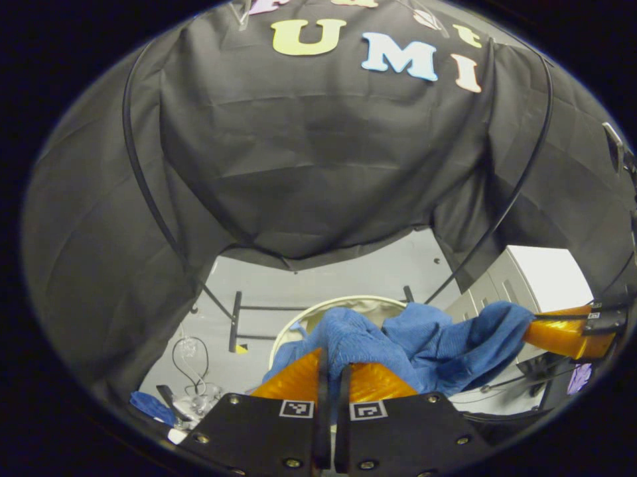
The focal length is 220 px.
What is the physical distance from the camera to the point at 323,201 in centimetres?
100.7

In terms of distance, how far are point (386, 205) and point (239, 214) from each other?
2.495ft

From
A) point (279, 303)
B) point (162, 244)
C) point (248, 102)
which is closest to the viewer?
point (248, 102)

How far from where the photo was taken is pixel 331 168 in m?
0.887

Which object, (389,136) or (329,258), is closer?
(389,136)

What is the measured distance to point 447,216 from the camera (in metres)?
1.125

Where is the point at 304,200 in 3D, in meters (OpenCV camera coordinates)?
(-0.070, -0.207, 0.998)

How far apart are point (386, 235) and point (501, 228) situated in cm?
70.2

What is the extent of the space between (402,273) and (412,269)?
0.218ft

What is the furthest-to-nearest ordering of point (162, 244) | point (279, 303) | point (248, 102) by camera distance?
point (279, 303), point (162, 244), point (248, 102)

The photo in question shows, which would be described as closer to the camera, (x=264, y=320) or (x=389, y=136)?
(x=389, y=136)

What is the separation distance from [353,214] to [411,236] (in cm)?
45.8

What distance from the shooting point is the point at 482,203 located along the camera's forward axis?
3.171ft

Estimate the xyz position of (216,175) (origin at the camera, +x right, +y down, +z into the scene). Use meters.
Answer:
(-0.481, -0.331, 0.872)

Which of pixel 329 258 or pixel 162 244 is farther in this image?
pixel 329 258

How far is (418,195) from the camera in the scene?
1.017 meters

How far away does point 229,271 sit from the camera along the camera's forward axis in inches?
48.45

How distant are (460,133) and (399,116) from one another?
362 millimetres

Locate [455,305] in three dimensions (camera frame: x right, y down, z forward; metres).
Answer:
(0.610, 0.346, 0.762)

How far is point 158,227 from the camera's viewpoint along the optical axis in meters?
0.810

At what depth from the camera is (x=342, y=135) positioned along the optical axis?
0.780m

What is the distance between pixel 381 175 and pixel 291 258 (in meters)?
0.720

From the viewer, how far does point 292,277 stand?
1.168 metres
